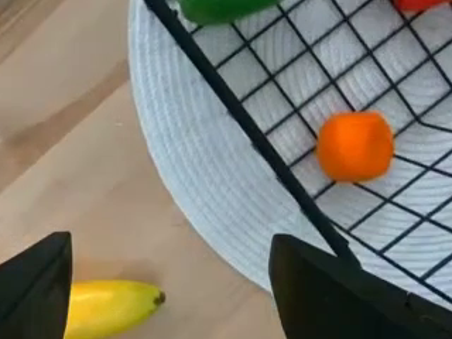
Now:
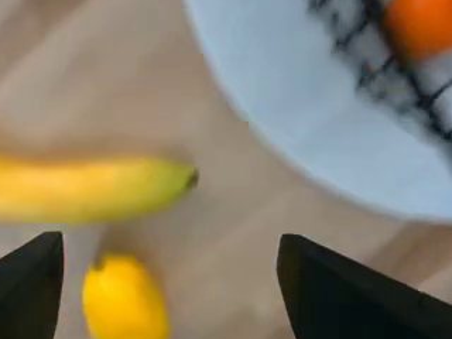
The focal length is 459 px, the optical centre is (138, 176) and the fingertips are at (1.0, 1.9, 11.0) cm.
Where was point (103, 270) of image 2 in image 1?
out of view
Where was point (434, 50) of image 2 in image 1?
[354, 181]
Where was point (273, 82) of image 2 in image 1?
[225, 207]
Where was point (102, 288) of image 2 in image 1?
out of view
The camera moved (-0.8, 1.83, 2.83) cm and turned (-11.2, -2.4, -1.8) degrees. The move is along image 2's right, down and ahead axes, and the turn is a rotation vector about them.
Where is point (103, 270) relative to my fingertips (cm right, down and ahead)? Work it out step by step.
In image 1: out of view, so can't triangulate
Depth by eye ≈ 26.2 cm
Right of the camera = (x - centre x) × depth / focal length = (103 - 138) × 26.2 / 459 = -2.0 cm
Down from the camera = (y - centre y) × depth / focal length = (270 - 176) × 26.2 / 459 = 5.4 cm
From the fingertips = (right, down, depth) - fingertips = (-2.0, 5.4, 26.2) - (1.0, 1.9, 11.0) = (-3.0, 3.5, 15.2) cm
Would the fingertips close on that exact spot? no
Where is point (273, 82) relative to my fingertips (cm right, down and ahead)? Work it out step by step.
In image 1: (225, 207)
Lens distortion: small
Without the rotation = (225, 207) rotated by (11.2, 2.4, 1.8) degrees = (246, 120)
Parallax in y = 120 - 82 = 38 px
Pixels from centre = 120 - 176 = -56 px
Depth = (focal length × move down - pixels from centre × move ahead) / parallax = (459 × 1.83 - (-56) × 2.83) / 38 = (839.97 - (-158.48)) / 38 = 998.45 / 38 = 26.3 cm
Right of the camera = (x - centre x) × depth / focal length = (273 - 138) × 26.3 / 459 = 7.7 cm
Down from the camera = (y - centre y) × depth / focal length = (82 - 176) × 26.3 / 459 = -5.4 cm
From the fingertips = (right, down, depth) - fingertips = (7.7, -5.4, 26.3) - (1.0, 1.9, 11.0) = (6.7, -7.3, 15.3) cm
Would the fingertips close on that exact spot? no
